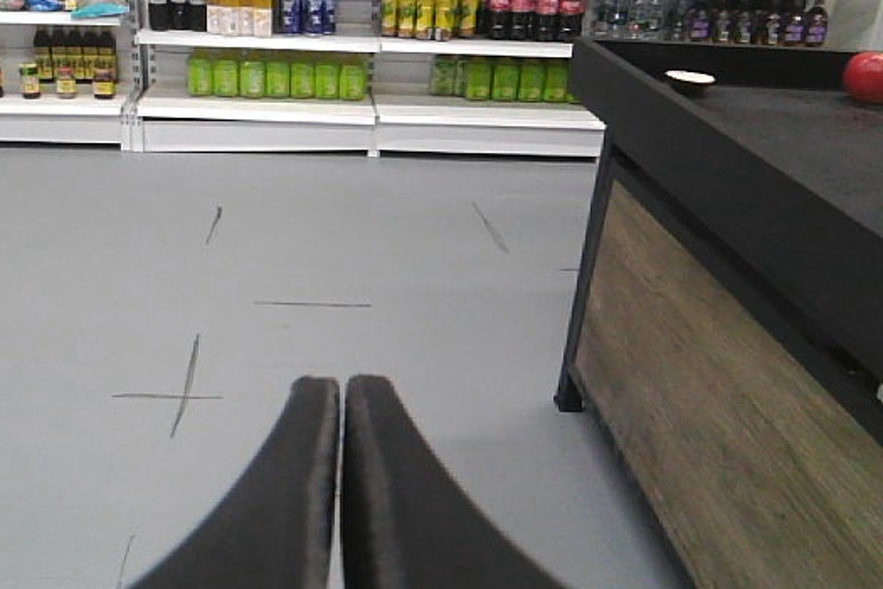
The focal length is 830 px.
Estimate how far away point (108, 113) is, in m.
3.116
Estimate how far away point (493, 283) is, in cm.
232.5
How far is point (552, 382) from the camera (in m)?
1.820
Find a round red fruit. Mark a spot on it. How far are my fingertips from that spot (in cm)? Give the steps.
Where the fingertips would meet: at (342, 438), depth ≈ 12.0 cm
Round red fruit: at (865, 76), depth ≈ 141.8 cm
Ahead = object depth - fingertip depth = 141.8 - 12.0 = 129.8 cm
Right of the fingertips ≈ 88.4 cm
Down from the fingertips ≈ -29.1 cm
Straight-line distance = sqrt(ahead^2 + right^2 + down^2) = sqrt(129.8^2 + 88.4^2 + (-29.1)^2) = 159.7 cm
